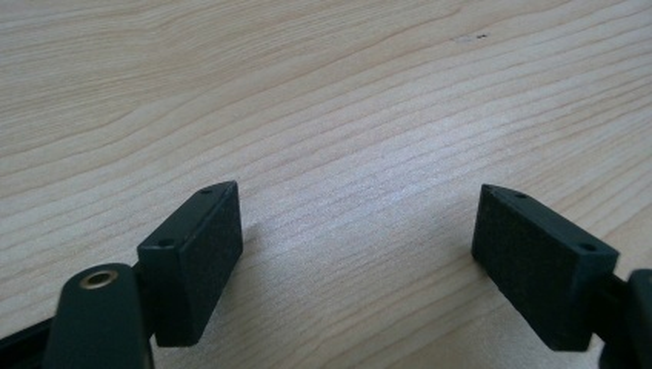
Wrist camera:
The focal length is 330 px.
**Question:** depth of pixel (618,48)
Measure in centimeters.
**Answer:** around 15.5 centimeters

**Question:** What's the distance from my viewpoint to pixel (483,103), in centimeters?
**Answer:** around 13.9 centimeters

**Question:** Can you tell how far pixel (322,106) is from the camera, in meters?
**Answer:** around 0.138 meters

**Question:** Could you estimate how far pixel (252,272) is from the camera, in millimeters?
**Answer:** around 107 millimeters

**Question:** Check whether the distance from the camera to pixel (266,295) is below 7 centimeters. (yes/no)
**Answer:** no

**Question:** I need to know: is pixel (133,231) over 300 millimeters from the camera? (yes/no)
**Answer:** no

